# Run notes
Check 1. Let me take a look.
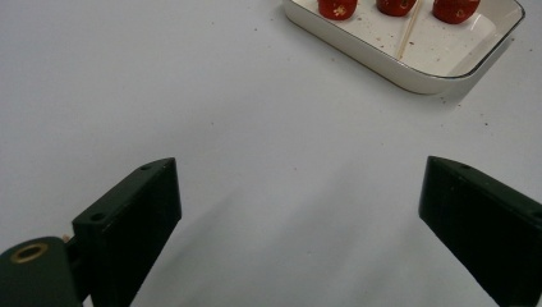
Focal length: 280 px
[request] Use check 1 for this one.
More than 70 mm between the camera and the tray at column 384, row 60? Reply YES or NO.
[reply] YES
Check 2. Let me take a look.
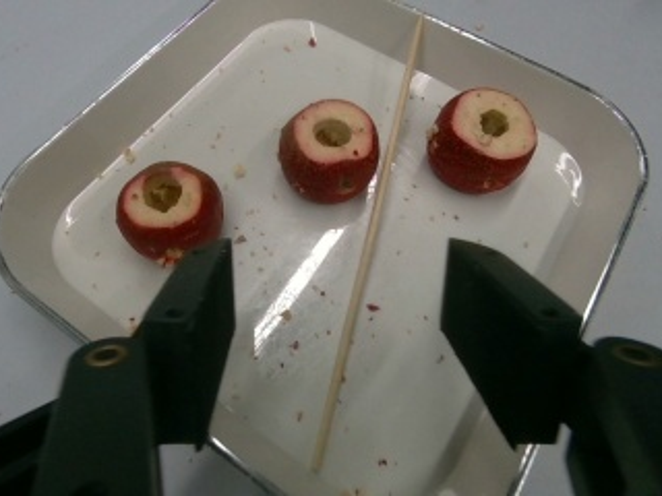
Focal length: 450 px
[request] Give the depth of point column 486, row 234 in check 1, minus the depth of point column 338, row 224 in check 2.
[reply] -71 mm
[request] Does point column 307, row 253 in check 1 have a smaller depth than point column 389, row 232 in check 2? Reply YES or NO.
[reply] YES
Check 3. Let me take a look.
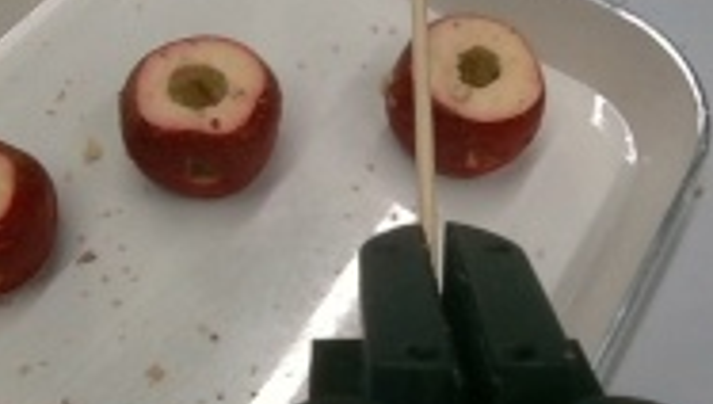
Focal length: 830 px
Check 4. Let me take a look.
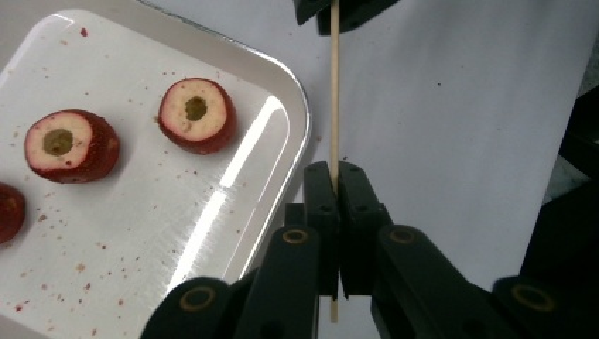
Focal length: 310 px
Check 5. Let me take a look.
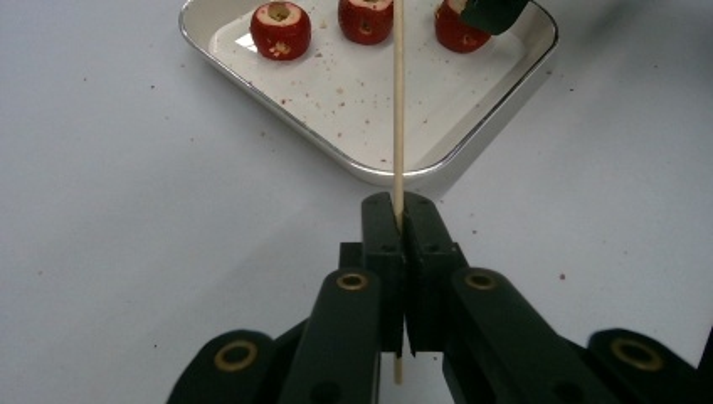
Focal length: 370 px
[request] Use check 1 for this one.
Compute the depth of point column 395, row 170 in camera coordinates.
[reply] 140 mm
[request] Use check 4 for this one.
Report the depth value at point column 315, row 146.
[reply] 144 mm
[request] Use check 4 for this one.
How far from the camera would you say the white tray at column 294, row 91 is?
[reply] 131 mm
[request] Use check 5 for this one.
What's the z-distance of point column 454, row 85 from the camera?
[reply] 184 mm
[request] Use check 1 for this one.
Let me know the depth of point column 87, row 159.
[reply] 133 mm
